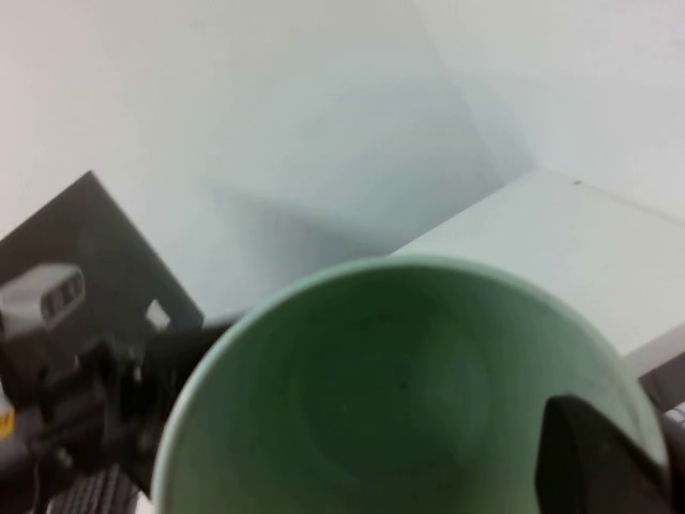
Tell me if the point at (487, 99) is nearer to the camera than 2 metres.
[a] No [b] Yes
b

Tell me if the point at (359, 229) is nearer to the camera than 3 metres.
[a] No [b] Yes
b

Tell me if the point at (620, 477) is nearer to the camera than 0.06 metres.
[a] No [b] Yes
a

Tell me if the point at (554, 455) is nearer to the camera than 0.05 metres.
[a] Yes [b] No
b

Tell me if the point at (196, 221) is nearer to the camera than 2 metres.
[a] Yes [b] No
a

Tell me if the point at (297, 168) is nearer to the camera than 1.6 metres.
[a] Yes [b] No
a

